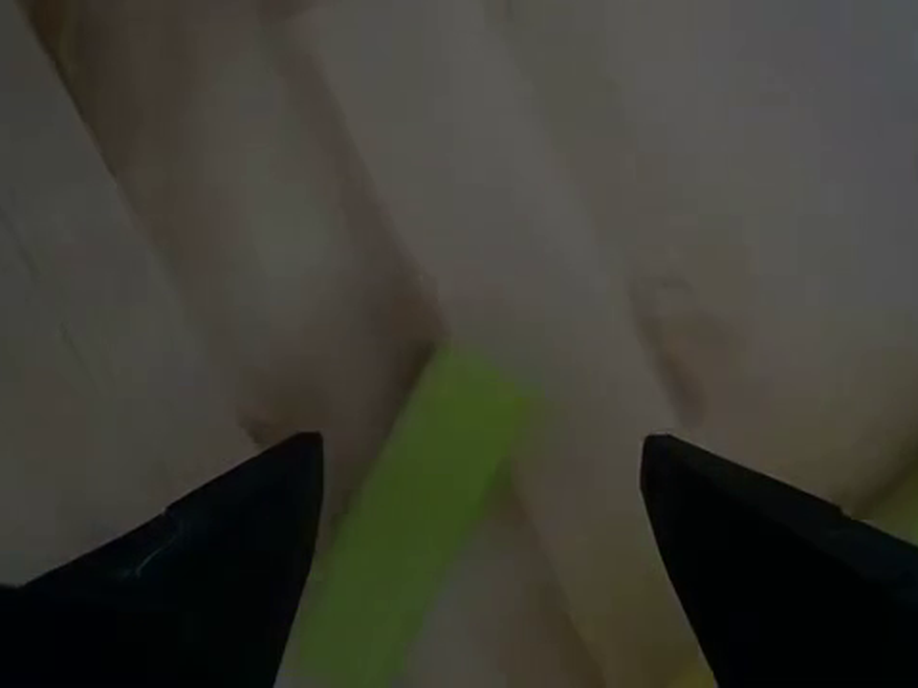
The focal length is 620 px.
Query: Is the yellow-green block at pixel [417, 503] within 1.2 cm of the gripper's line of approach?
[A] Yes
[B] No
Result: [B] No
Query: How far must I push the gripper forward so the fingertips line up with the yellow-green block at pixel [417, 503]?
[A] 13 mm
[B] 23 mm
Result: [B] 23 mm
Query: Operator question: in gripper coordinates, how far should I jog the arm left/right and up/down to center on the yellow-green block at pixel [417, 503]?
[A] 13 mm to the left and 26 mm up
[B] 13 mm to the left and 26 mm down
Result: [B] 13 mm to the left and 26 mm down
